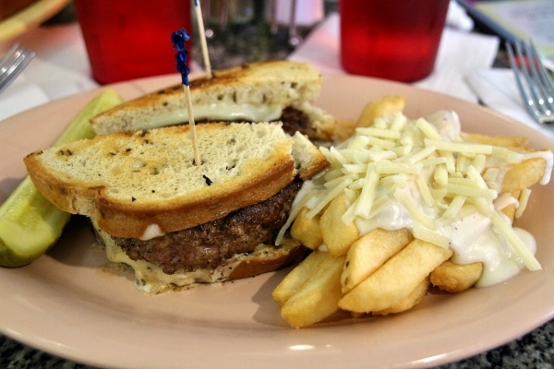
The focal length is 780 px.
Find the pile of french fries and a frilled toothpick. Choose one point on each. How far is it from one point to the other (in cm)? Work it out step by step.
Pile of french fries: pixel (411, 248), depth ≈ 31.7 cm
Frilled toothpick: pixel (185, 72), depth ≈ 33.9 cm
Offset in the image plane ≈ 12.1 cm
Depth offset = 33.9 - 31.7 = 2.2 cm
Straight-line distance = sqrt(offset in the image plane^2 + depth offset^2) = sqrt(12.1^2 + 2.2^2) = 12.3 cm
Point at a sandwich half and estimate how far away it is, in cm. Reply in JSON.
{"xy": [185, 196], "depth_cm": 33.6}
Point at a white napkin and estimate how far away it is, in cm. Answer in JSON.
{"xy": [444, 64], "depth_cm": 57.6}
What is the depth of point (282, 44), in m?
0.64
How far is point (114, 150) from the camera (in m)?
0.38
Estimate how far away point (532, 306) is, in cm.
30.9
